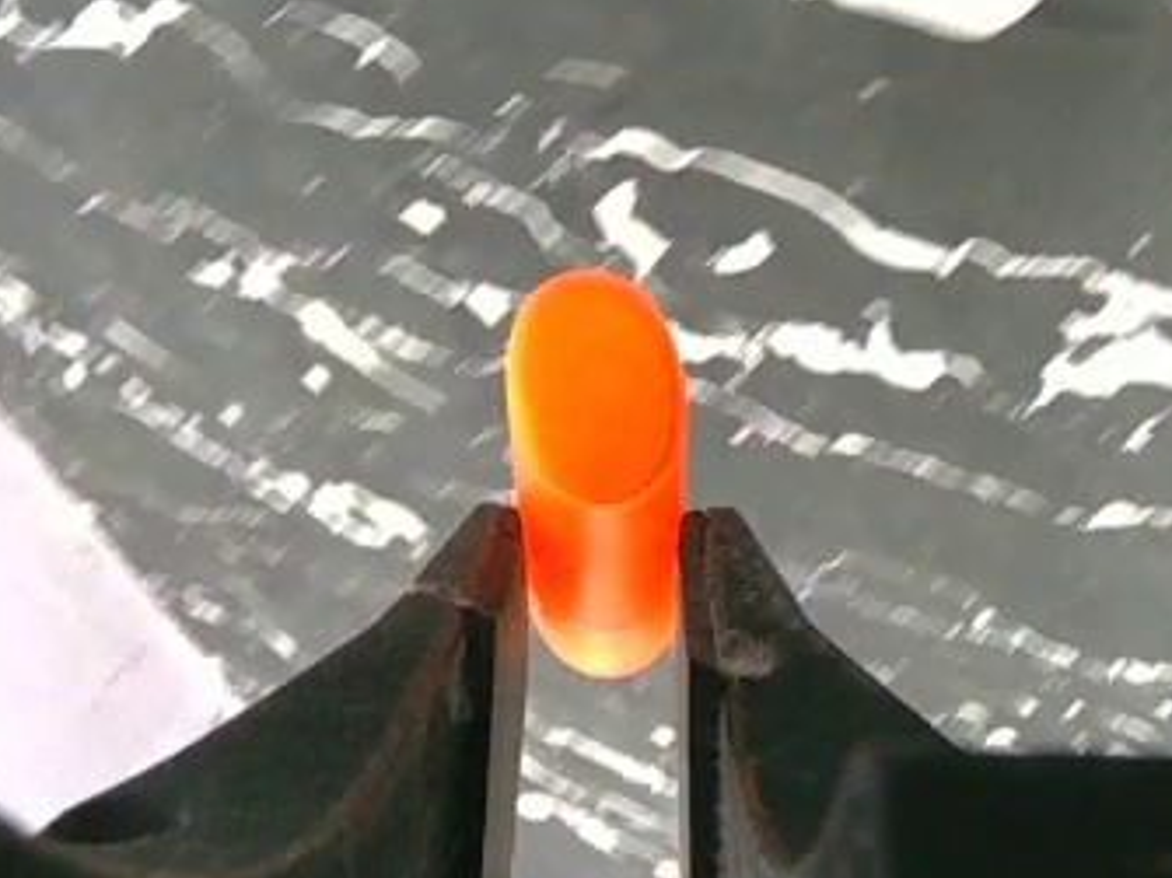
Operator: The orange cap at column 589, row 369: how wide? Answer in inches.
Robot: Edge to edge, the orange cap at column 589, row 369 spans 0.6 inches.
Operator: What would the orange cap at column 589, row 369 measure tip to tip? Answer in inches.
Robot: Physically, the orange cap at column 589, row 369 is about 1.4 inches in length.
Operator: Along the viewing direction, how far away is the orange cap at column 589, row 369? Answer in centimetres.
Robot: The orange cap at column 589, row 369 appears at a camera distance of 13.0 centimetres.
